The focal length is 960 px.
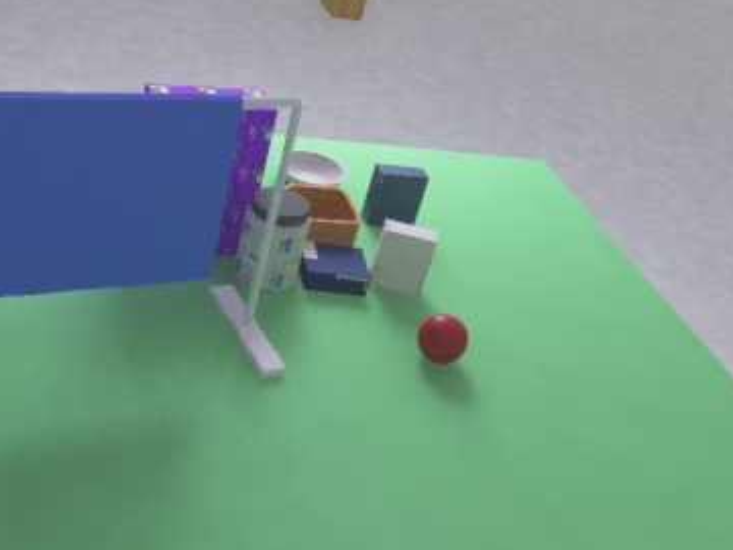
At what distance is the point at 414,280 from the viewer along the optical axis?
1249 millimetres

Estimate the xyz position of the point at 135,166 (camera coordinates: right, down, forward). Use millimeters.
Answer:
(-218, -103, 889)

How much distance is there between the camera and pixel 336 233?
126.0 centimetres

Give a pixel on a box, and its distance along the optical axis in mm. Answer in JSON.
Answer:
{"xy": [334, 269], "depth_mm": 1210}

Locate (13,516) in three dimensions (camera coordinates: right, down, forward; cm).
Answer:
(-30.4, 20.7, 80.4)

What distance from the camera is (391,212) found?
1.39m

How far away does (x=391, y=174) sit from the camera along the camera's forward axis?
1347 mm

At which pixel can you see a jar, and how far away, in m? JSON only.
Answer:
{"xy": [282, 243], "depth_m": 1.139}

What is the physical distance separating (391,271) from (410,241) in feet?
0.17

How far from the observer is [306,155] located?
147.2 centimetres

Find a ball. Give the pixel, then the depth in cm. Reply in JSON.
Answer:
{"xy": [442, 339], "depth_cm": 111.2}

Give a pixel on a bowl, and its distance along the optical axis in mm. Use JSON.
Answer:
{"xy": [314, 170], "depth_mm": 1472}

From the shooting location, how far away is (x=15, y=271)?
2.913 ft

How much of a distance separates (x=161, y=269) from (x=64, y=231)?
4.63 inches

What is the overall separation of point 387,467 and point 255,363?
18.7 centimetres

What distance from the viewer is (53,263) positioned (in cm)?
90.4

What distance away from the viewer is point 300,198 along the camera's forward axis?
1169mm
